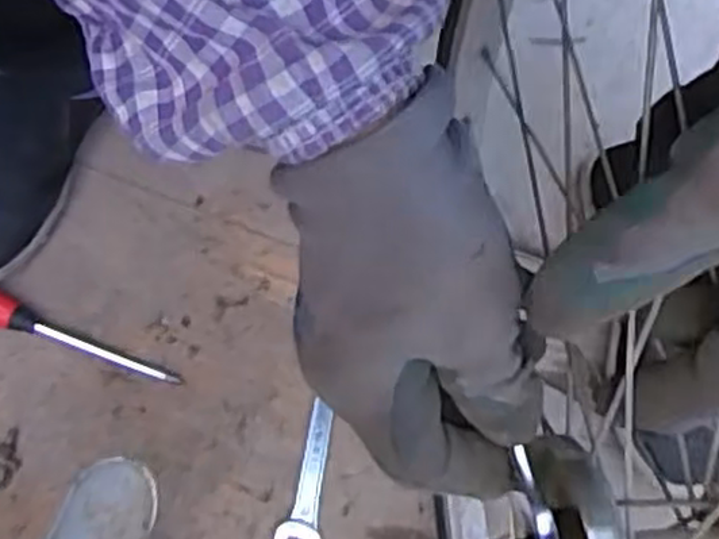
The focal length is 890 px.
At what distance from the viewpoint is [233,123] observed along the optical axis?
0.25m

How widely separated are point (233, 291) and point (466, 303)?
0.43m

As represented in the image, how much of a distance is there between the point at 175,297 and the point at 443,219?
0.44 m

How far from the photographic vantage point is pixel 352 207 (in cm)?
27.0

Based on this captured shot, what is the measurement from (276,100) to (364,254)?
0.06 metres

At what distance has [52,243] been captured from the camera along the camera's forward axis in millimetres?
667

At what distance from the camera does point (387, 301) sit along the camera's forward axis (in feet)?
0.90

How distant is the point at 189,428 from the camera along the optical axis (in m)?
0.66

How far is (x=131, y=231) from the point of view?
2.238 ft

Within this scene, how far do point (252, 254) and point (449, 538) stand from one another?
24.6cm

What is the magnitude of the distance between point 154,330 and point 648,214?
1.584 ft

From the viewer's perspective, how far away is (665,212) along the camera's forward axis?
0.25 meters

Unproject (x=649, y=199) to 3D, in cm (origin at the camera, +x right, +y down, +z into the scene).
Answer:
(7.7, -2.0, 25.1)

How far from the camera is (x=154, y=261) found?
68.1cm

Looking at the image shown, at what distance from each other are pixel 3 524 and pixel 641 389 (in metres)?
0.49

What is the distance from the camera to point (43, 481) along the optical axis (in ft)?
2.10

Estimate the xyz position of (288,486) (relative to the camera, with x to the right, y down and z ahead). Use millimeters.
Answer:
(-54, 155, 656)

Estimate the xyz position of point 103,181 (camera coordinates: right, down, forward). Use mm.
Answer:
(-203, -70, 683)
